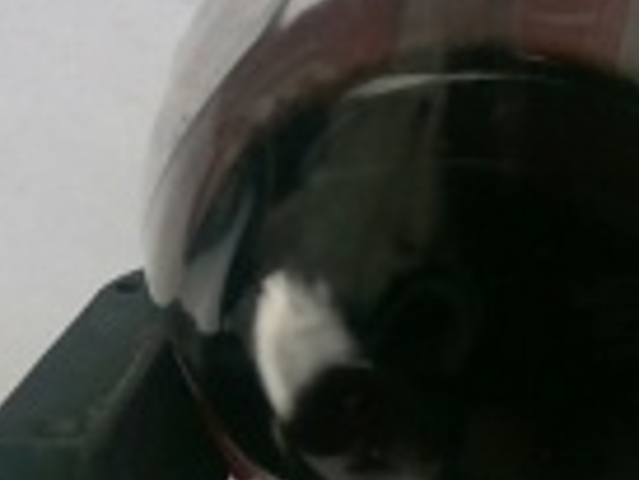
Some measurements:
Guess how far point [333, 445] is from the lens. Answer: 6.9 centimetres
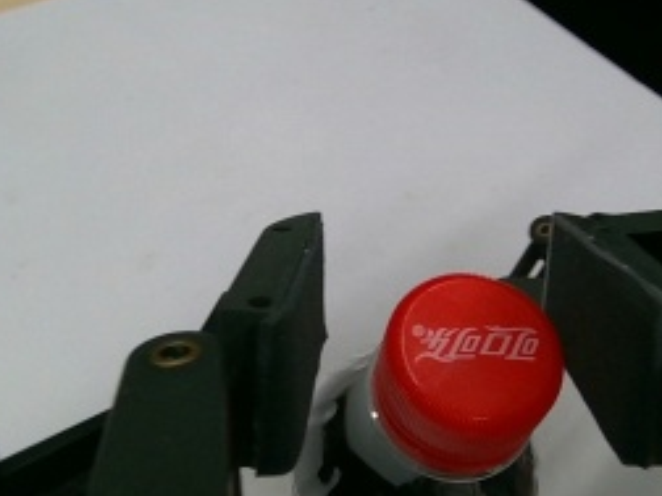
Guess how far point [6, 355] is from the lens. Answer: 27.0 centimetres
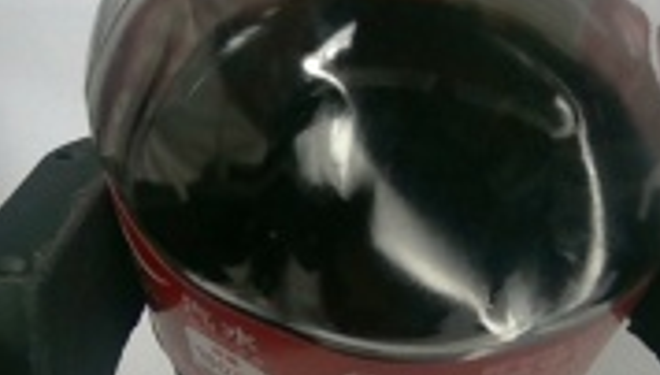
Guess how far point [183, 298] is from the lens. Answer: 7.4 centimetres
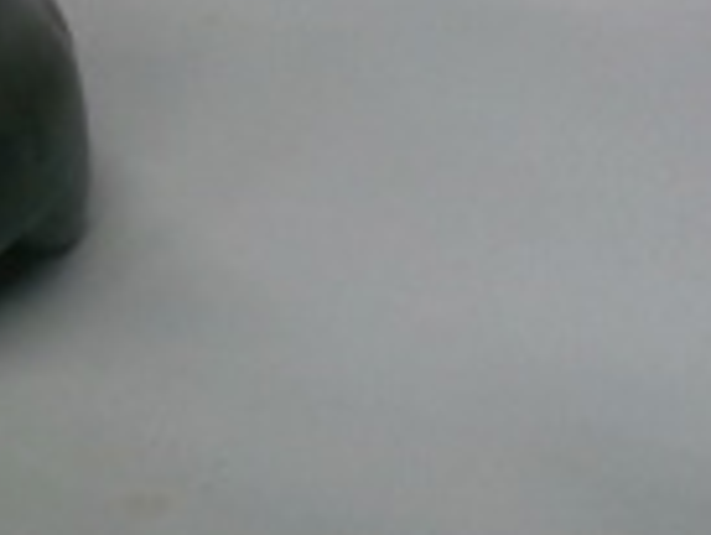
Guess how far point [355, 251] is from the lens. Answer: 17.5 centimetres
